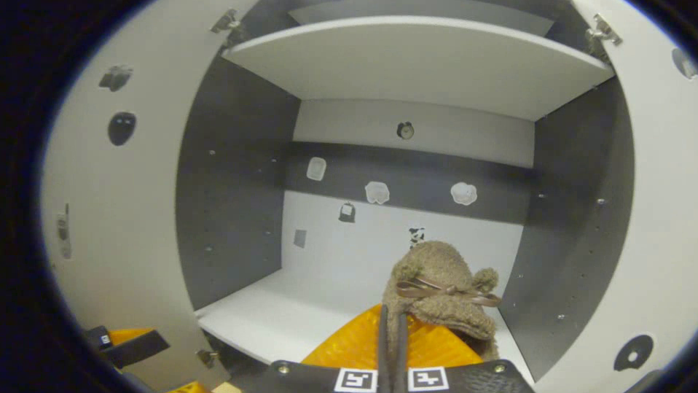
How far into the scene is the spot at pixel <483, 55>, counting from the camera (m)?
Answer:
0.193 m
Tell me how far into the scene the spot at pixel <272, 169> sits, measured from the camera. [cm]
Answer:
44.7 cm
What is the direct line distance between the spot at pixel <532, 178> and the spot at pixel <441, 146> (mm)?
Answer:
186 mm
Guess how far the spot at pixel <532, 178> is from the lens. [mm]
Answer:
326 mm
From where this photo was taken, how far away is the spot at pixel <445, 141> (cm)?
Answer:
38.8 cm
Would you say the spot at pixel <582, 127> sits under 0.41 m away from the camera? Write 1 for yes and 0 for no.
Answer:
1
